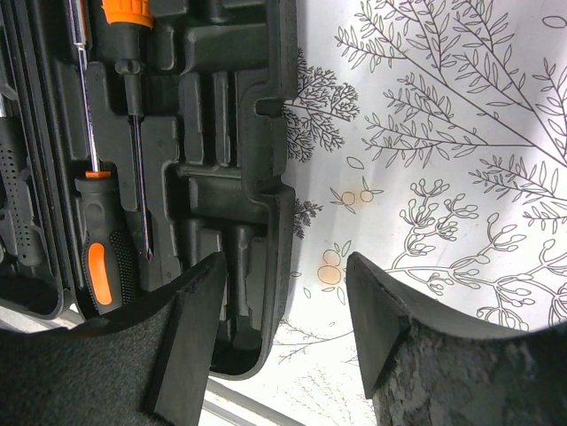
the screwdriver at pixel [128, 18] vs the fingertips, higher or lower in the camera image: higher
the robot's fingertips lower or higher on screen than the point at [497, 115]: lower
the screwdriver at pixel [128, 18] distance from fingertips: 13.3 cm
